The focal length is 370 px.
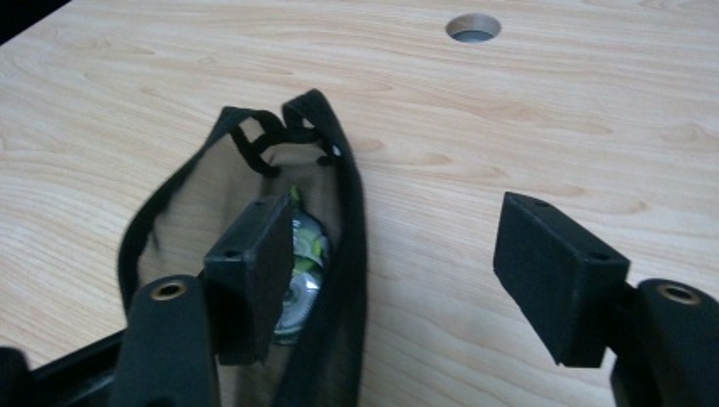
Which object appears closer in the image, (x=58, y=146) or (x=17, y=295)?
(x=17, y=295)

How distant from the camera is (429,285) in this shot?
20.5cm

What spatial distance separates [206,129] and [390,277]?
20.7 cm

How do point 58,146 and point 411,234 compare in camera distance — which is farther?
point 58,146

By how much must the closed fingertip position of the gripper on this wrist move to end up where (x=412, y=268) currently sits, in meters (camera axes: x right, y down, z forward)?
(0.022, 0.031, 0.100)

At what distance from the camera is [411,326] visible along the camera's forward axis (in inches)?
7.64

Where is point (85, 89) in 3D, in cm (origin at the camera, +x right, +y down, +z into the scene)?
(-28.2, -11.8, 37.7)

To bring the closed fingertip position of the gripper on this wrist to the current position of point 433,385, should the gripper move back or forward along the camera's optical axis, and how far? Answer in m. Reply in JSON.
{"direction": "forward", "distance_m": 0.064}

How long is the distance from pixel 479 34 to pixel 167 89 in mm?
305

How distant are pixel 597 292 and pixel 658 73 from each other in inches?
11.66

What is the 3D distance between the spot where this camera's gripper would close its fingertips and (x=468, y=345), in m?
0.108

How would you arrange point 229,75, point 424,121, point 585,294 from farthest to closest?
point 229,75
point 424,121
point 585,294

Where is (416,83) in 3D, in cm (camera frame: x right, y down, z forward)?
(4.8, -9.9, 30.7)

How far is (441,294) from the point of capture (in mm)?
202

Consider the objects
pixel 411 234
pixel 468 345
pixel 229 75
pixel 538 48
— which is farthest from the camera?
pixel 229 75

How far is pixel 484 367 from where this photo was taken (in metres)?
0.178

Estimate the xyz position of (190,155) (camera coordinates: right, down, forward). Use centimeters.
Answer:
(-13.5, -3.9, 29.6)

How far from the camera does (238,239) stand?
0.076m

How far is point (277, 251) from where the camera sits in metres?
0.087

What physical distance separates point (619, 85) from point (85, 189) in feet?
1.374

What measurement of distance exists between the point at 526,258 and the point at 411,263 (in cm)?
12.9

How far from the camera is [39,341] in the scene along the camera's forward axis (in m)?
0.218

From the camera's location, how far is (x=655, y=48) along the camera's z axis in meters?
0.292

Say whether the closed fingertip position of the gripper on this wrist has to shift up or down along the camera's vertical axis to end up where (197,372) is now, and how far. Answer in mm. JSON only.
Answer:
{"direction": "down", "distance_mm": 17}

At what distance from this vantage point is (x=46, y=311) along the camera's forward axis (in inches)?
9.06

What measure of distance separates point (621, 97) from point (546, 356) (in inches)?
7.98

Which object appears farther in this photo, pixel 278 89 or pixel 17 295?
pixel 278 89
